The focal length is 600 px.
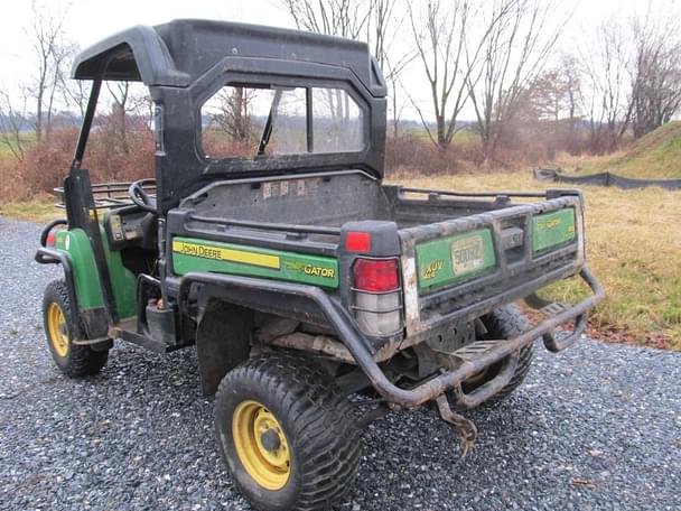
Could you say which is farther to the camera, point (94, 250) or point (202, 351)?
point (94, 250)

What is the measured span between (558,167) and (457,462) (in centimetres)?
2083

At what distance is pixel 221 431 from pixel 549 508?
1.54 m

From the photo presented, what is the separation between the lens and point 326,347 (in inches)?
101

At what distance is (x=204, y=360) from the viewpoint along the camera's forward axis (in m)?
2.94

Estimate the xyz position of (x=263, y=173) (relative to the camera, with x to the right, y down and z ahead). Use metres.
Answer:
(-0.44, -0.47, 3.49)

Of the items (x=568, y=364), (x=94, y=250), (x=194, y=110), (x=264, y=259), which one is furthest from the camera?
(x=568, y=364)

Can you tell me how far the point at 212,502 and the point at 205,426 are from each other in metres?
0.72

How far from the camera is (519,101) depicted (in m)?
26.2

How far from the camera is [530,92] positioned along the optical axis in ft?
86.9

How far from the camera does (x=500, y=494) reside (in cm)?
282

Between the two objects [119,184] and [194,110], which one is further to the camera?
[119,184]

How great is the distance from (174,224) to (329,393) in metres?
1.16

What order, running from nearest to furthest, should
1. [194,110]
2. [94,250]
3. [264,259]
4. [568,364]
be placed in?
1. [264,259]
2. [194,110]
3. [94,250]
4. [568,364]

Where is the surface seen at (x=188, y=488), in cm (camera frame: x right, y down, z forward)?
(-73, 111, 289)

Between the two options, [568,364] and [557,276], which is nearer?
[557,276]

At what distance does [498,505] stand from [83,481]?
200 cm

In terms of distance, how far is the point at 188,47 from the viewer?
302 centimetres

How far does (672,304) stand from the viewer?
534 centimetres

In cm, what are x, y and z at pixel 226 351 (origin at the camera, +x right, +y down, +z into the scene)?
(-57, 48, 303)

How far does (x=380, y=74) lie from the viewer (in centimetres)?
407

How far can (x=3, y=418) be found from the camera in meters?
3.66

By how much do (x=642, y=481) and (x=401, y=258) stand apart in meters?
1.80
